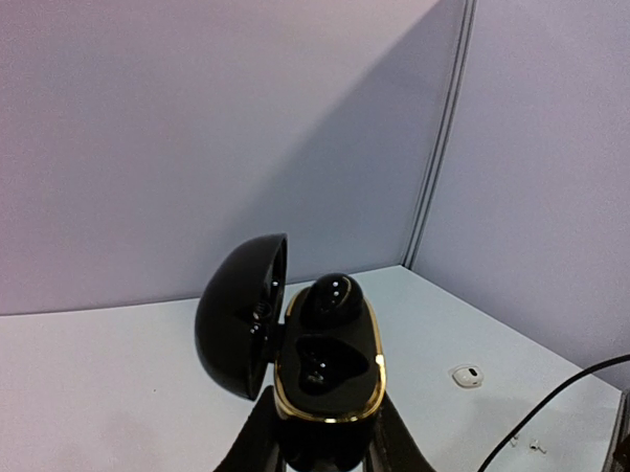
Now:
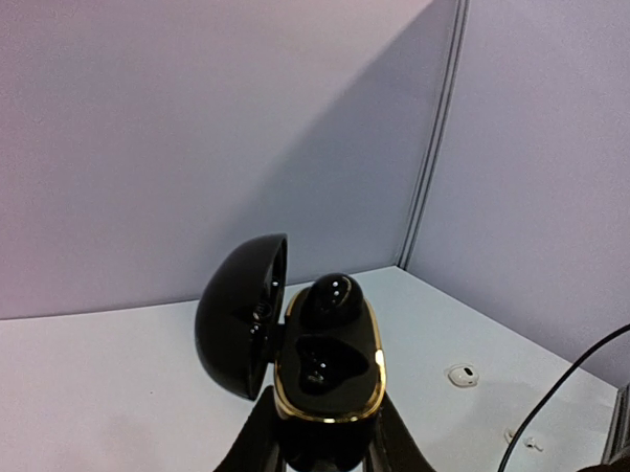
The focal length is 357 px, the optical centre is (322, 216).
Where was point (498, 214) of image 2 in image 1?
[504, 214]
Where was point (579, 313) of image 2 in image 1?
[583, 315]
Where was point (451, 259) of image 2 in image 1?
[456, 258]
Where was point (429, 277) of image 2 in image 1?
[433, 277]
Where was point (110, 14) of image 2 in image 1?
[116, 9]
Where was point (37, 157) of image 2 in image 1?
[41, 152]
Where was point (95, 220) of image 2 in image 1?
[99, 215]
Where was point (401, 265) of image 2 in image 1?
[406, 264]
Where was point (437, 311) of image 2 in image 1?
[442, 311]
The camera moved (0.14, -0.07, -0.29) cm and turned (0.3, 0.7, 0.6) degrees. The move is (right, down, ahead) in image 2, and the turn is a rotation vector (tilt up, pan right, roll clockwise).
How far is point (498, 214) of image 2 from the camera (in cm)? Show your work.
In image 1: (504, 214)
Lens distortion: too large to triangulate
Depth by eye ≈ 84.4 cm
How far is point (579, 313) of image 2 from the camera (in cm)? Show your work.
In image 1: (583, 315)
Lens distortion: too large to triangulate
Depth by eye ≈ 67.5 cm
